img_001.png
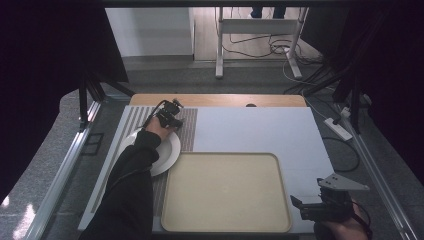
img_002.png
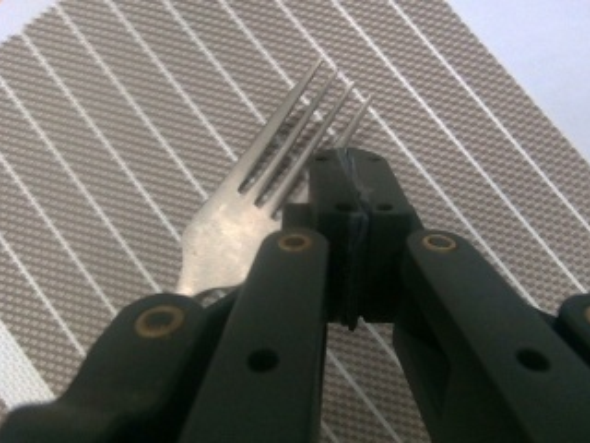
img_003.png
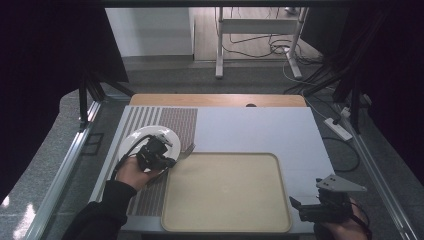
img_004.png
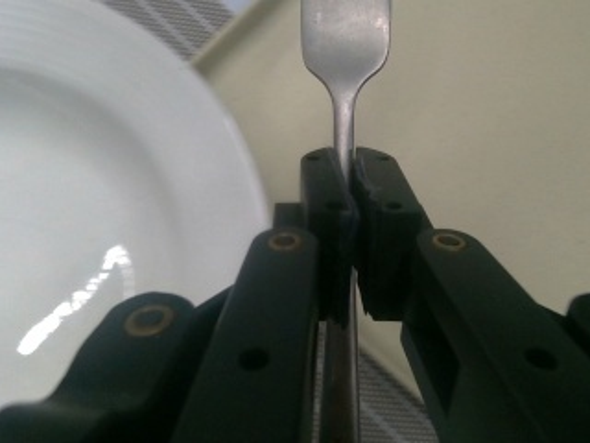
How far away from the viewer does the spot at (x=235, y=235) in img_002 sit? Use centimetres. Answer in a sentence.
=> The spot at (x=235, y=235) in img_002 lies at roughly 11.0 cm from the camera.
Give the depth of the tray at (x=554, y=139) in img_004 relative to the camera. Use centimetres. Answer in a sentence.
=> Looking through the camera, the tray at (x=554, y=139) in img_004 is about 17.8 cm away.
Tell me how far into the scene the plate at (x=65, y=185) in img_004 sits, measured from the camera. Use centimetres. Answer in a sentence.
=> The picture puts the plate at (x=65, y=185) in img_004 at a depth of 16.6 cm.
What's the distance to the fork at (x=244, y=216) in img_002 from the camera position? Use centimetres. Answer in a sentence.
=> Seen from the camera, the fork at (x=244, y=216) in img_002 lies at a depth of 11.1 cm.
